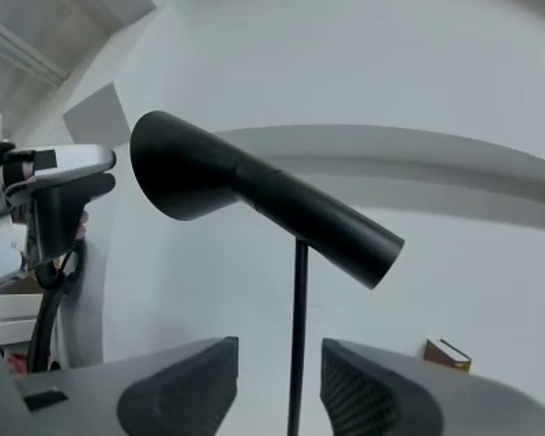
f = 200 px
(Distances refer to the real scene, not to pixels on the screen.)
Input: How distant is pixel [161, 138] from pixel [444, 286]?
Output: 0.675 meters.
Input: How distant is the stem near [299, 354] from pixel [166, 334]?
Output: 0.704 meters.
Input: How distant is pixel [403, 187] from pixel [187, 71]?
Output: 0.837 meters.
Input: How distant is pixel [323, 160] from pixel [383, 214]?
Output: 0.239 meters.
